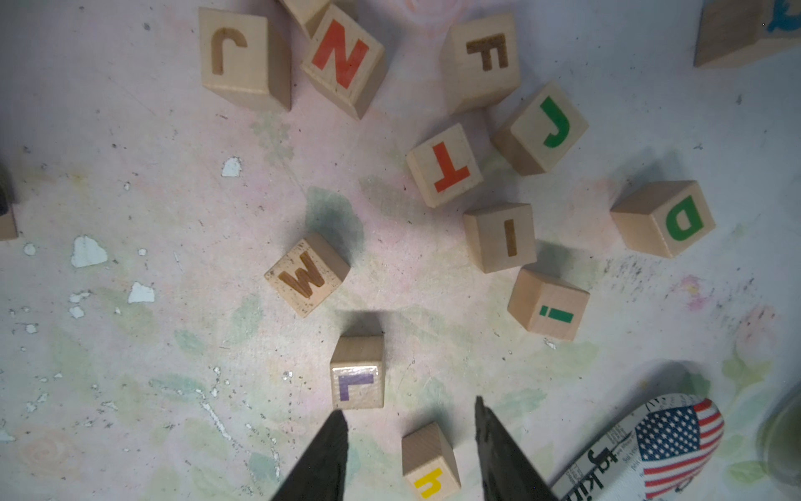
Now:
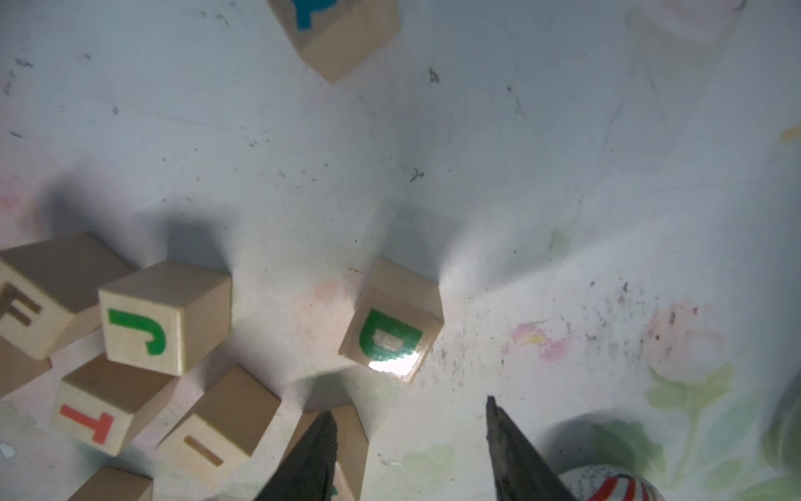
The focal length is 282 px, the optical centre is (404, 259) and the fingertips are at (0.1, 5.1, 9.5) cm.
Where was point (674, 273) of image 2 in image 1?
[776, 285]
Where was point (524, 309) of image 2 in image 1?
[698, 266]
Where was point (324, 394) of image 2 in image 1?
[546, 262]
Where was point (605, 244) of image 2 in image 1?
[757, 247]
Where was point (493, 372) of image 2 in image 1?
[657, 301]
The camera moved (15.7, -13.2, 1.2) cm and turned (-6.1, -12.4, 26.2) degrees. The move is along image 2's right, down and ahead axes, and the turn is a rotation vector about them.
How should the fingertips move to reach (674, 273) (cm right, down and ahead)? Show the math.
Same point in image 1: (776, 285)
Lens distortion: small
Corrected for the turn = (776, 285) rotated by (6.1, 12.4, -26.2) degrees = (982, -5)
Shift in x = 982 - 674 = 308 px
Pixels from centre = 982 - 404 = 578 px
Depth = (focal length · move right - pixels from centre · move ahead) / shift = (282 · 15.7 - 578 · 1.2) / 308 = (4427.4 - 693.6) / 308 = 3733.8 / 308 = 12.1 cm
Right of the camera = (x - centre x) · depth / focal length = (674 - 404) · 12.1 / 282 = 11.6 cm
Down from the camera = (y - centre y) · depth / focal length = (273 - 259) · 12.1 / 282 = 0.6 cm
Offset = (right, down, depth) - fingertips = (11.6, 0.6, 12.1) - (0.1, 5.1, 9.5) = (11.5, -4.5, 2.6) cm
Between the fingers? no
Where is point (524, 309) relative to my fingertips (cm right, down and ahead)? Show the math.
Same point in image 1: (698, 266)
Lens distortion: small
Corrected for the turn = (698, 266) rotated by (6.1, 12.4, -26.2) degrees = (830, 39)
Shift in x = 830 - 524 = 306 px
Pixels from centre = 830 - 404 = 426 px
Depth = (focal length · move right - pixels from centre · move ahead) / shift = (282 · 15.7 - 426 · 1.2) / 306 = (4427.4 - 511.2) / 306 = 3916.2 / 306 = 12.8 cm
Right of the camera ≈ 5.4 cm
Down from the camera ≈ 2.1 cm
Offset = (right, down, depth) - fingertips = (5.4, 2.1, 12.8) - (0.1, 5.1, 9.5) = (5.3, -3.0, 3.3) cm
Between the fingers? no
